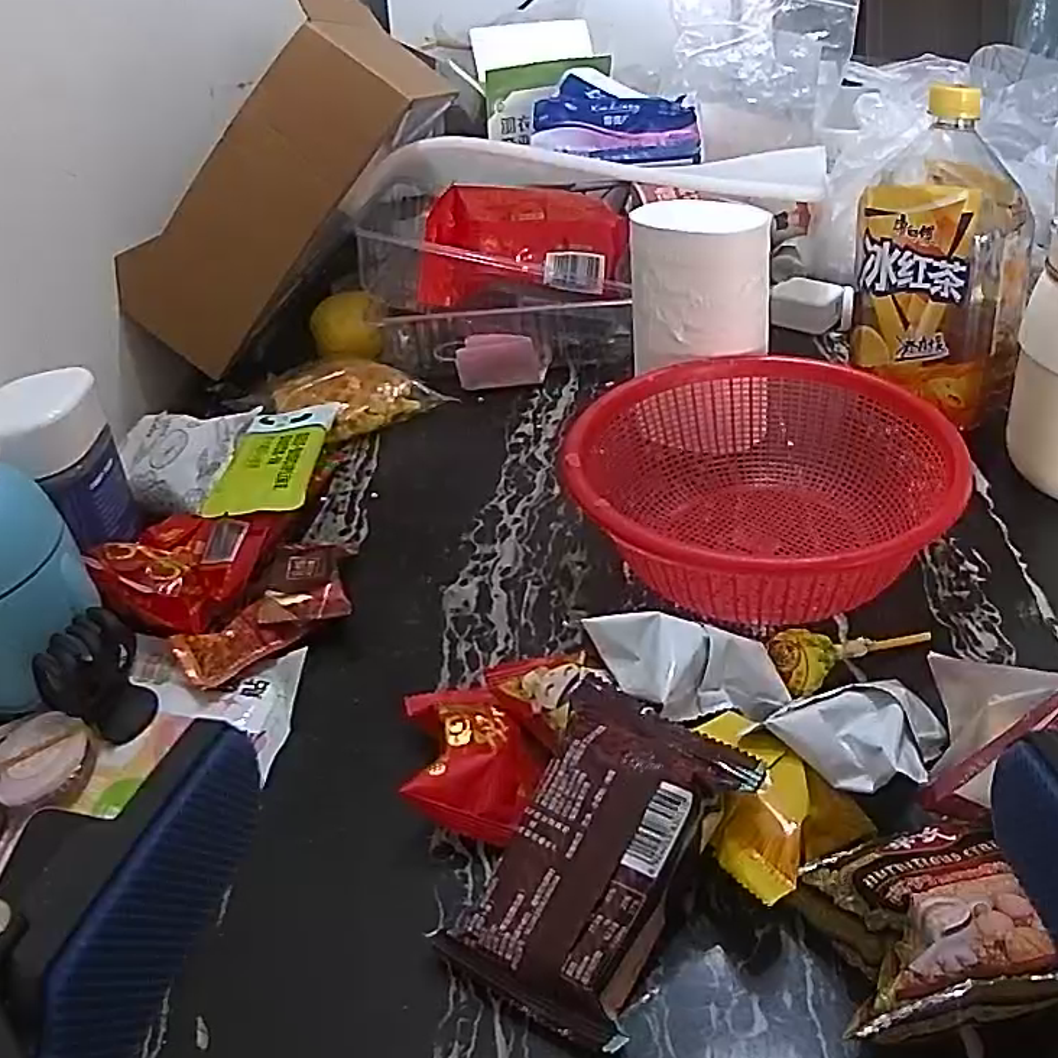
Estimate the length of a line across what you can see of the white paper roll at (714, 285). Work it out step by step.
True size ≈ 7.2 cm
Opposite edges: (632, 288), (769, 283)
Apparent size = √((769 - 632)² + (288 - 283)²) = 137 px
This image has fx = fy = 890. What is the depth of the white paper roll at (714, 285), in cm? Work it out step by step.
Distance = focal length · true size / apparent size = 890 · 7.2 / 137 = 46.8 cm
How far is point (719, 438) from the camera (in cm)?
46.5
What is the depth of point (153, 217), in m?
0.568
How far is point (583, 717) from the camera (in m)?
0.264
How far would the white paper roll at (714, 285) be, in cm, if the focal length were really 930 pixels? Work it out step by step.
Distance = focal length · true size / apparent size = 930 · 7.2 / 137 = 48.9 cm
